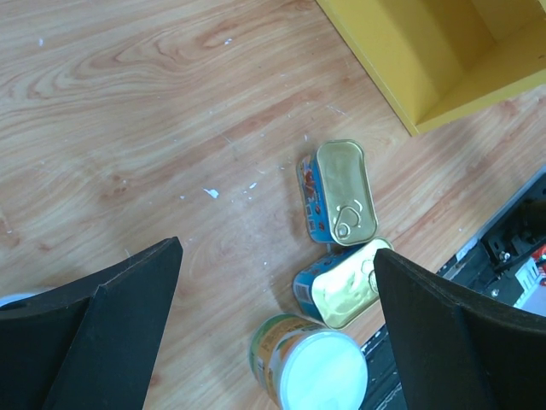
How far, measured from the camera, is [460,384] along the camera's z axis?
7.8cm

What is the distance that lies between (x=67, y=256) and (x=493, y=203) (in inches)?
20.47

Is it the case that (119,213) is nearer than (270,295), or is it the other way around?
(119,213)

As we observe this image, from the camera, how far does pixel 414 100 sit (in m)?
0.413

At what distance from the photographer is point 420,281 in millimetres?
102

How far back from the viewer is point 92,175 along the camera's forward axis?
0.929 ft

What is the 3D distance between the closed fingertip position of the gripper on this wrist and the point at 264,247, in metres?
0.187

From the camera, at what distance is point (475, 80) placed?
0.395 metres

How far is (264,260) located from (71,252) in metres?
0.169

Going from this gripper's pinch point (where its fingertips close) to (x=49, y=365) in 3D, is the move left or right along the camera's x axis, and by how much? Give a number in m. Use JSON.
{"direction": "left", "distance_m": 0.045}

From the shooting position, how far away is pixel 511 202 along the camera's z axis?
19.06 inches

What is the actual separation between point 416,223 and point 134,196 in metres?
0.323

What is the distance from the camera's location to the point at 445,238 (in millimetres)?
427

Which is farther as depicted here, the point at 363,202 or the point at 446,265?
the point at 446,265

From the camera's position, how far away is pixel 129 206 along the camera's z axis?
292 mm

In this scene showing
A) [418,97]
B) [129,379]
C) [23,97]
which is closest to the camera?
[129,379]

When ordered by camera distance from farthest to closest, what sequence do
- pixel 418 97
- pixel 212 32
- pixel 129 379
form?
pixel 418 97 → pixel 212 32 → pixel 129 379

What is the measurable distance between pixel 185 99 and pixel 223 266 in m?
0.164

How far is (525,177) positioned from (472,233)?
153mm

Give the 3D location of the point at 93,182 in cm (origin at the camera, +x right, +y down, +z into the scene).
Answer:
(-15.8, -2.2, 28.3)

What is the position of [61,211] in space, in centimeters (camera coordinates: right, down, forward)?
(-17.8, 0.3, 27.2)

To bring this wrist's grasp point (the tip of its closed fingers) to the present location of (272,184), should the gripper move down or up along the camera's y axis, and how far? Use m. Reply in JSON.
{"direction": "up", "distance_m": 0.042}

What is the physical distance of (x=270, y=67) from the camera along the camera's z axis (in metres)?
0.358

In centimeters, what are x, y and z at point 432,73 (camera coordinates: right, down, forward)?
(20.0, -17.5, 42.9)

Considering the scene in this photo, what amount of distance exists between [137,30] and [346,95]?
9.10 inches

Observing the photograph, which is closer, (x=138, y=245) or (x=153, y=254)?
(x=153, y=254)

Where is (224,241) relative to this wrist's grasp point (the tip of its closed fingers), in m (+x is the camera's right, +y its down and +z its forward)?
(-0.050, 0.013, 0.171)
